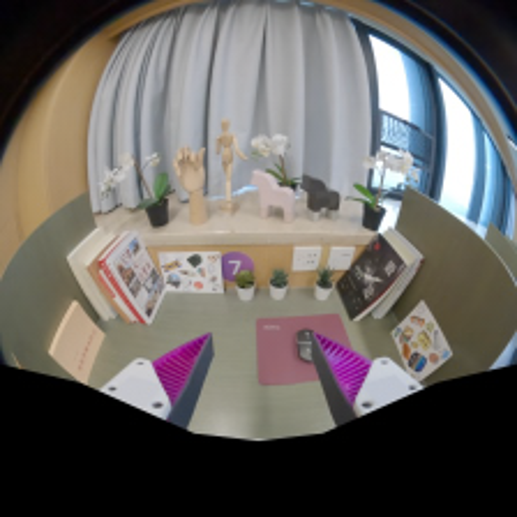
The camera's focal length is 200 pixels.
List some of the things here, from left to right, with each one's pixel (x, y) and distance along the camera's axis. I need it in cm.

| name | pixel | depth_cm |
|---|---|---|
| book | [128, 266] | 48.6 |
| white potted orchid | [155, 204] | 58.0 |
| sticker sheet | [181, 271] | 63.5 |
| wooden hand model | [188, 165] | 52.0 |
| wooden mannequin figure | [227, 141] | 57.9 |
| purple round sign | [234, 261] | 63.3 |
| small potted succulent | [245, 285] | 63.1 |
| white potted orchid | [261, 146] | 57.6 |
| pink animal figurine | [271, 195] | 60.5 |
| small potted succulent | [280, 278] | 61.5 |
| red mouse pad | [280, 363] | 45.9 |
| black computer mouse | [303, 338] | 49.3 |
| black animal figurine | [319, 197] | 60.1 |
| small potted succulent | [326, 275] | 61.3 |
| book | [377, 268] | 53.7 |
| white potted orchid | [384, 160] | 45.6 |
| book | [411, 259] | 43.8 |

